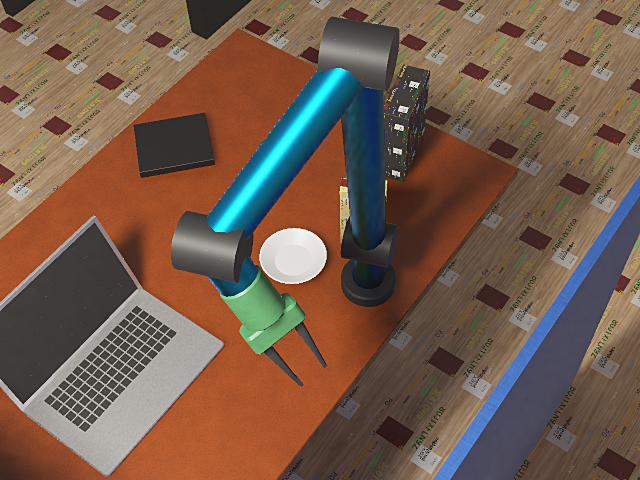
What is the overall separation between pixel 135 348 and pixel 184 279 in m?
0.19

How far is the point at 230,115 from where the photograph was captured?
219.2 centimetres

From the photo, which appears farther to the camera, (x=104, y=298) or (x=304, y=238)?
(x=304, y=238)

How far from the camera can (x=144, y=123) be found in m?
2.16

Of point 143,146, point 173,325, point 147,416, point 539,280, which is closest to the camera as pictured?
point 147,416

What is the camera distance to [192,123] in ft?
7.06

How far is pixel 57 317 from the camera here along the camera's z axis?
175.4cm

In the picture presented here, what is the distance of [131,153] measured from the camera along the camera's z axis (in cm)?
213.1

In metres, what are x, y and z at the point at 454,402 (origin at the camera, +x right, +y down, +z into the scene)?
(0.385, 0.465, 2.590)

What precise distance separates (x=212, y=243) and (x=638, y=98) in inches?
95.79

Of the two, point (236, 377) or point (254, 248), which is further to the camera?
point (254, 248)

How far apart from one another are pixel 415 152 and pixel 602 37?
1691 mm

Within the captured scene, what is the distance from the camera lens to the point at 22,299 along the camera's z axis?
1.69m

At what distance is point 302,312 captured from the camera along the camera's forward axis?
4.500 feet

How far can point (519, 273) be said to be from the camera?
9.306ft

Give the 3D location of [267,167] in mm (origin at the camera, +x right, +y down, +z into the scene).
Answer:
(-72, -100, 1244)

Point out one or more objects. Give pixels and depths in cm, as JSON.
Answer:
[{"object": "box", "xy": [405, 120], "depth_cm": 189.4}]

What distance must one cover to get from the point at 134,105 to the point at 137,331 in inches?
64.54
